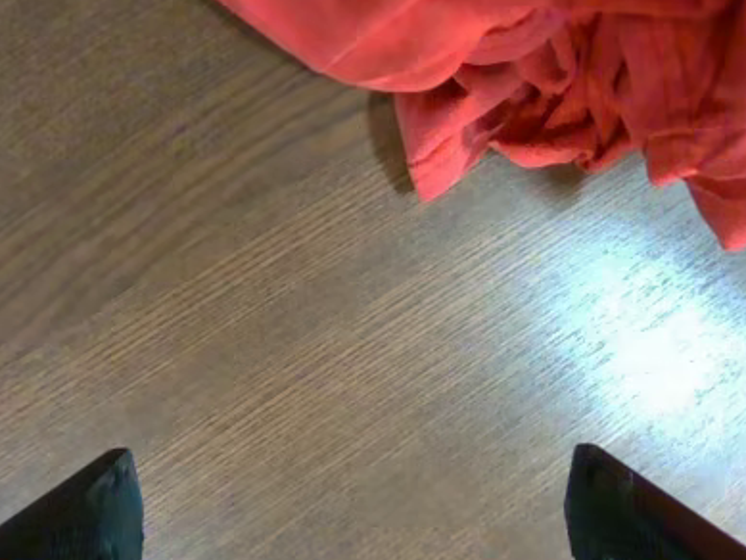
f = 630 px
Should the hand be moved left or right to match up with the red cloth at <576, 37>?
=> It's right for the red cloth at <576, 37>.
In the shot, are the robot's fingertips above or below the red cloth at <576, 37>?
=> In the shot, the robot's fingertips are below the red cloth at <576, 37>.
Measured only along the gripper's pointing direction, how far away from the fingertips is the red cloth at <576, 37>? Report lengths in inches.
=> Still 5.5 in.
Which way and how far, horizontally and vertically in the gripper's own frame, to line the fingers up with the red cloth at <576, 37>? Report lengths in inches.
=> Shift 2.8 in to the right and 1.9 in up.
